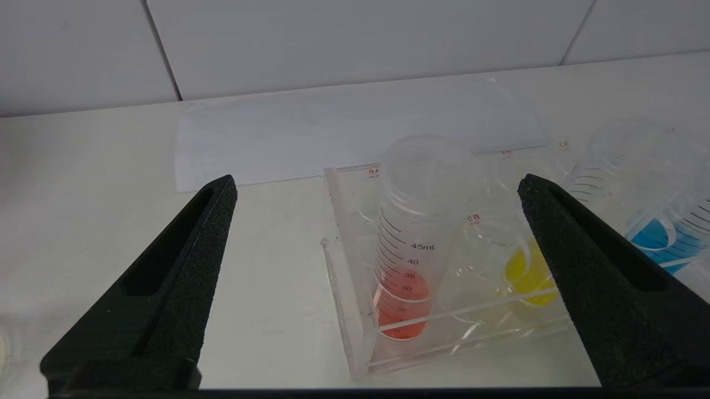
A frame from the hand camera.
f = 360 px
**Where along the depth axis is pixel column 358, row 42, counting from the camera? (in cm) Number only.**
32.6

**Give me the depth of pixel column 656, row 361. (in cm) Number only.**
6.4

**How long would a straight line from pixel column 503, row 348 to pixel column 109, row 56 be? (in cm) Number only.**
35.3

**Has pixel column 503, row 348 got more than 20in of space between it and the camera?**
no

